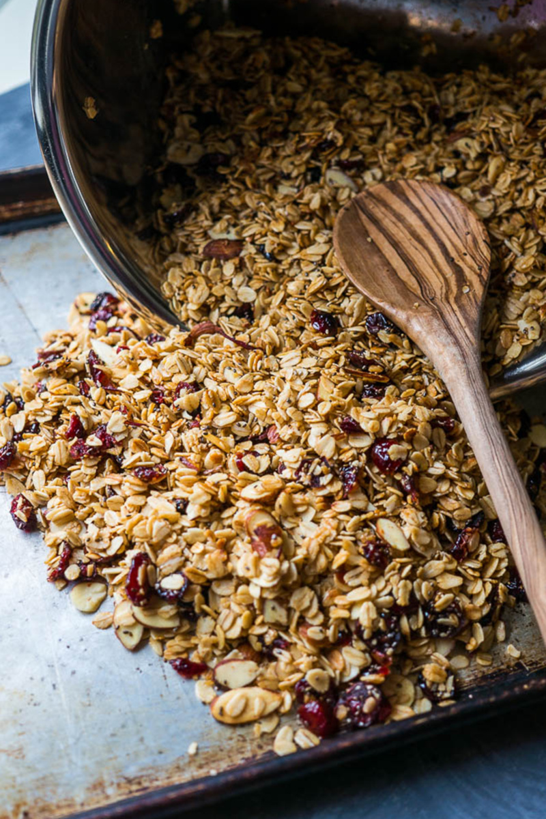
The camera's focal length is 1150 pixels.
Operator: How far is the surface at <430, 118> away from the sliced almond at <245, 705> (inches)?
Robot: Roughly 8.6 inches.
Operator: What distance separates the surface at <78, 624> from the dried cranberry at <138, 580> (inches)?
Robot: About 1.2 inches, straight-line.
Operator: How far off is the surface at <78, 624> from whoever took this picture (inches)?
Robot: 13.7 inches from the camera.
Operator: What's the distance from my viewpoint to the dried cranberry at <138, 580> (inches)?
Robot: Close to 13.1 inches.
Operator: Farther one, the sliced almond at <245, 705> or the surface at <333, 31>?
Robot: The surface at <333, 31>, by depth.
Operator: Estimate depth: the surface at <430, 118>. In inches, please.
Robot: The camera is 16.3 inches from the surface at <430, 118>.
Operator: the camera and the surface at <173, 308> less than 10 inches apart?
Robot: No
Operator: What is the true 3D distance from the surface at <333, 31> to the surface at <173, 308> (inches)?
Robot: The distance is about 5.0 inches.
